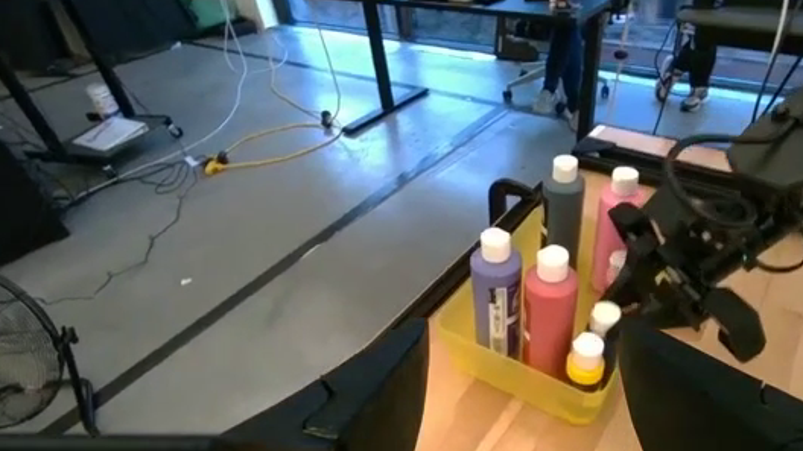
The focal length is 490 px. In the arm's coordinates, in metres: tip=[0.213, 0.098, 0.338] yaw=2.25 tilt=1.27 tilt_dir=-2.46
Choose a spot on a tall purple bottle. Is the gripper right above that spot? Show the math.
Tall purple bottle: at (496, 290)
Where the gripper would land: below the picture
Offset right in the picture ≈ 0.001 m
Offset up in the picture ≈ 0.270 m
Picture right, in the arm's axes = (cos(yaw), sin(yaw)) = (cos(2.25), sin(2.25)) = (-0.628, 0.778)
Picture up, in the arm's axes = (-sin(yaw), cos(yaw)) = (-0.778, -0.628)
Move = offset right * picture right + offset up * picture up = 0.001 * (-0.628, 0.778) + 0.270 * (-0.778, -0.628) = (-0.211, -0.169) m
New position = tip + move = (0.213, 0.098) + (-0.211, -0.169) = (0.002, -0.071) m
Length of the move = sqrt((-0.211)^2 + (-0.169)^2) = 0.270 m
Lined up (within 0.02 m)? 0.270 >= 0.02, so no
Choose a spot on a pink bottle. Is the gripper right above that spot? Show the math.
Pink bottle: at (549, 310)
Where the gripper would land: below the picture
Offset right in the picture ≈ 0.048 m
Offset up in the picture ≈ 0.244 m
Picture right, in the arm's axes = (cos(yaw), sin(yaw)) = (cos(2.25), sin(2.25)) = (-0.628, 0.778)
Picture up, in the arm's axes = (-sin(yaw), cos(yaw)) = (-0.778, -0.628)
Move = offset right * picture right + offset up * picture up = 0.048 * (-0.628, 0.778) + 0.244 * (-0.778, -0.628) = (-0.220, -0.116) m
New position = tip + move = (0.213, 0.098) + (-0.220, -0.116) = (-0.007, -0.018) m
Length of the move = sqrt((-0.220)^2 + (-0.116)^2) = 0.249 m
Lined up (within 0.02 m)? 0.249 >= 0.02, so no
